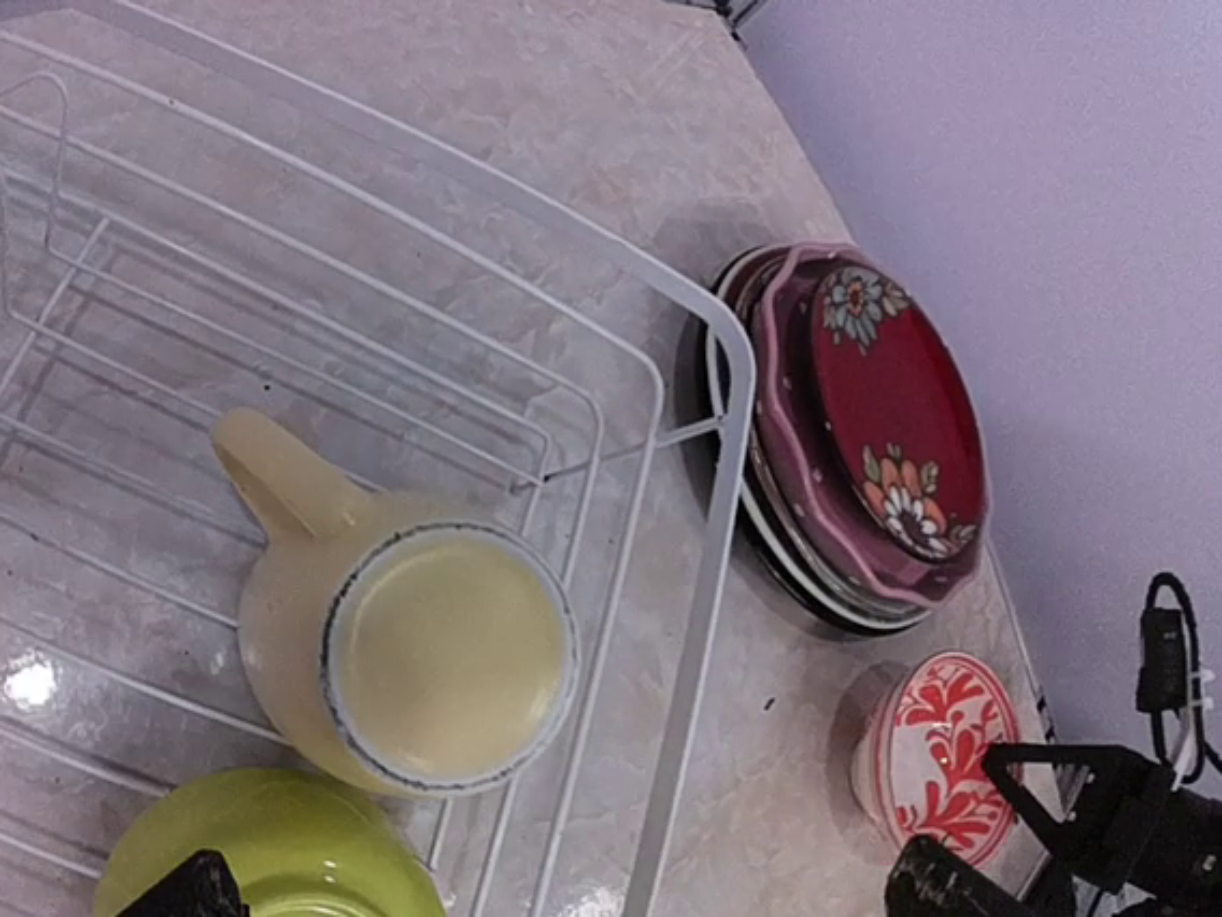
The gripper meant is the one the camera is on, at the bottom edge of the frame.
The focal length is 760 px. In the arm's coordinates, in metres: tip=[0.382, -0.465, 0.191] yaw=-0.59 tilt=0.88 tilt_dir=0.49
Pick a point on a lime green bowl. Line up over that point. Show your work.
Lime green bowl: pixel (338, 894)
Spot straight below the gripper: (346, 816)
Offset right in the image: about -0.006 m
Offset up in the image: about -0.018 m
Image right, in the arm's axes = (cos(yaw), sin(yaw)) = (cos(-0.59), sin(-0.59)) = (0.831, -0.556)
Image up, in the arm's axes = (-sin(yaw), cos(yaw)) = (0.556, 0.831)
Move = offset right * image right + offset up * image up = -0.006 * (0.831, -0.556) + (-0.018) * (0.556, 0.831) = (-0.015, -0.012) m
Goal = tip + move = (0.382, -0.465) + (-0.015, -0.012) = (0.367, -0.477) m
Length of the move = sqrt((-0.015)^2 + (-0.012)^2) = 0.019 m
Lined up before moving (within 0.02 m)? 0.019 < 0.02, so yes
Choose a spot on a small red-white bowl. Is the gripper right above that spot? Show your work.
Small red-white bowl: pixel (921, 784)
Spot straight below the gripper: (346, 816)
Offset right in the image: about 0.310 m
Offset up in the image: about -0.015 m, after correcting for the viewing angle (in raw pixels, the point is above the landing spot)
Image right, in the arm's axes = (cos(yaw), sin(yaw)) = (cos(-0.59), sin(-0.59)) = (0.831, -0.556)
Image up, in the arm's axes = (-sin(yaw), cos(yaw)) = (0.556, 0.831)
Move = offset right * image right + offset up * image up = 0.310 * (0.831, -0.556) + (-0.015) * (0.556, 0.831) = (0.249, -0.185) m
Goal = tip + move = (0.382, -0.465) + (0.249, -0.185) = (0.631, -0.650) m
Length of the move = sqrt(0.249^2 + (-0.185)^2) = 0.310 m
Lined up (within 0.02 m)? 0.310 >= 0.02, so no
